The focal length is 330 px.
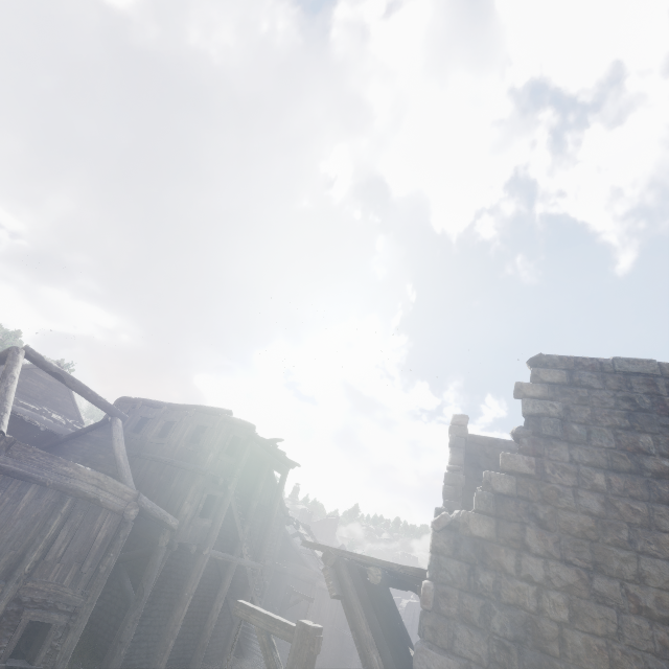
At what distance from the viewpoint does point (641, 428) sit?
6.30 metres

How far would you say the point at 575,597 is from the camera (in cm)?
520

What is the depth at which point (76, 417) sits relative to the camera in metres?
27.0

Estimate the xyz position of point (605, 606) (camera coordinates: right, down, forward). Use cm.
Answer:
(410, 411, 505)

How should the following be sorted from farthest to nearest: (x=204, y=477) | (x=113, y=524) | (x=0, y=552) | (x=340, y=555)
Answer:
1. (x=204, y=477)
2. (x=113, y=524)
3. (x=0, y=552)
4. (x=340, y=555)

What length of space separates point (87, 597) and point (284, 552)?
18569 millimetres

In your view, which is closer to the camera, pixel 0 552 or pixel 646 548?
pixel 646 548

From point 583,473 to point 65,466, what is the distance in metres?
13.4

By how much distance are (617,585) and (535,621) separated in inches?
53.8

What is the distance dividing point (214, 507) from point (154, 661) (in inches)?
213

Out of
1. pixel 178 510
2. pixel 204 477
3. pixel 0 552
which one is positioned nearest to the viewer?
pixel 0 552

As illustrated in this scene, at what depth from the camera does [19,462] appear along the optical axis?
9195 mm

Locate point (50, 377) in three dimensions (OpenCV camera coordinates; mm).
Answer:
(-21489, 3285, 25328)

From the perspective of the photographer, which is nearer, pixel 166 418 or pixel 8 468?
pixel 8 468

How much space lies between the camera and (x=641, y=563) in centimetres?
522

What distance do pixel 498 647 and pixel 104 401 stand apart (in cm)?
1656

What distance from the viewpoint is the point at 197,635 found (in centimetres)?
1725

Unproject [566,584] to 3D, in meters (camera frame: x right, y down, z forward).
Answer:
(3.68, 3.98, 5.32)

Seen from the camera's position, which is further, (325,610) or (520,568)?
(325,610)

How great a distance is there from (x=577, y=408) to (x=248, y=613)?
711cm

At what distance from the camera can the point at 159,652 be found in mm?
12961

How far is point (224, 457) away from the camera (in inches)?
644

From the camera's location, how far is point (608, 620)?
195 inches
